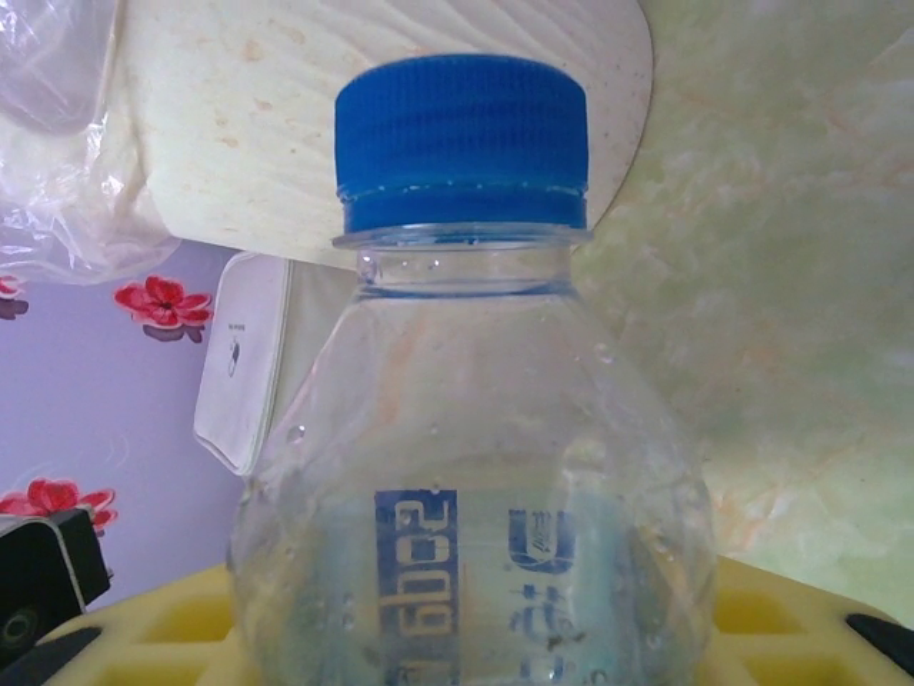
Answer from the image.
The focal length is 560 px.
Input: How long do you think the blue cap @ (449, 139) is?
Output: 35 mm.
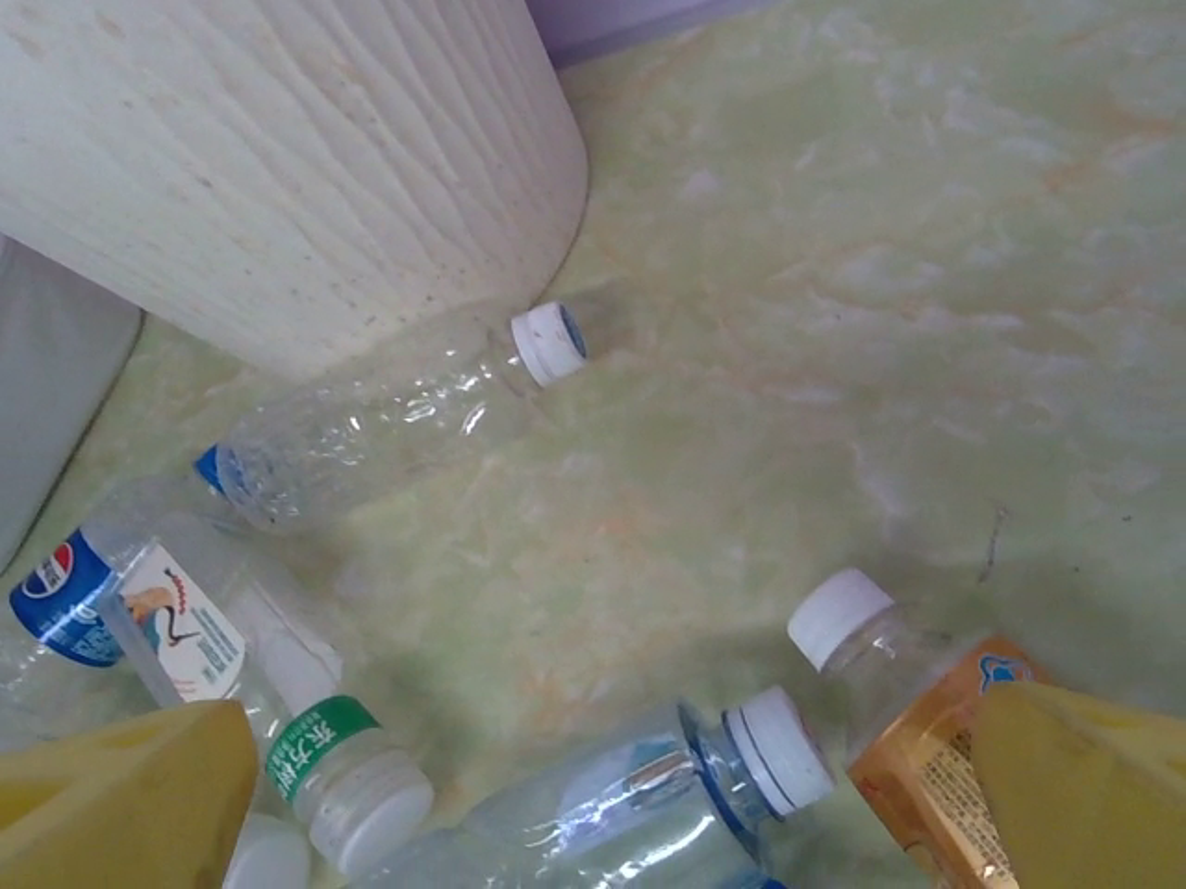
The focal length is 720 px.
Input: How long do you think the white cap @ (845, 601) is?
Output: 29 mm.
